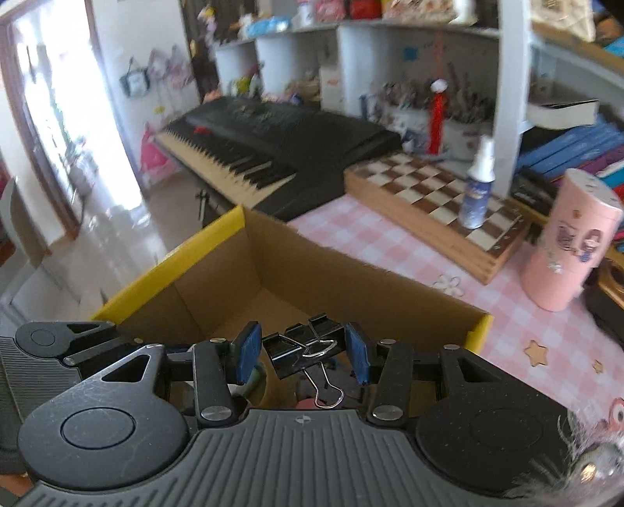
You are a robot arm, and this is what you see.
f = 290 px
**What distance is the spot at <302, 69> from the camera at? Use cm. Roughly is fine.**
Approx. 90 centimetres

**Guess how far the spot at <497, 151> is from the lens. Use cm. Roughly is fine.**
Approx. 34 centimetres

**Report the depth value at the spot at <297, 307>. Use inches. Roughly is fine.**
Approx. 13 inches

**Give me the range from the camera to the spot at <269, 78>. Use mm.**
Approx. 861 millimetres

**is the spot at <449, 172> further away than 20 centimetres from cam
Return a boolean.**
True

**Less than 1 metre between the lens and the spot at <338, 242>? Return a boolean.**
True

